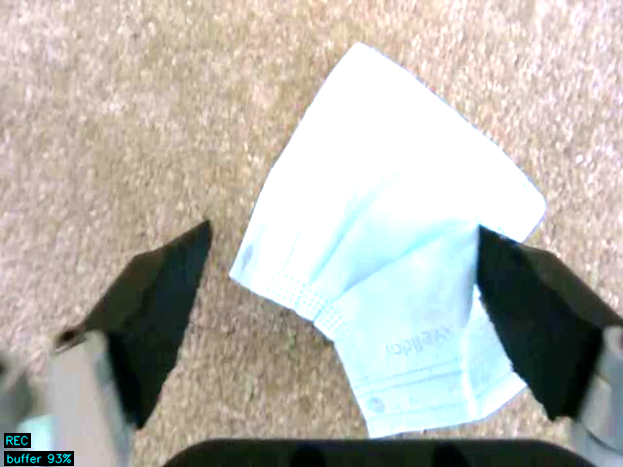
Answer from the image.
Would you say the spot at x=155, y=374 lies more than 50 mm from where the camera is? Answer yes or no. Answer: Yes
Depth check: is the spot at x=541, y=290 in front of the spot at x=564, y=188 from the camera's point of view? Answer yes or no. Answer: Yes
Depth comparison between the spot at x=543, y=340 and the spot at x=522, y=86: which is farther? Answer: The spot at x=522, y=86
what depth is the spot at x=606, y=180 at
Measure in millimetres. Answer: 131 mm
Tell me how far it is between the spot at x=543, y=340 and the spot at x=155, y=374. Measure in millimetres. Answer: 107 mm
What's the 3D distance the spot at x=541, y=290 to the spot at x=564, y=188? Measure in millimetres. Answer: 65 mm
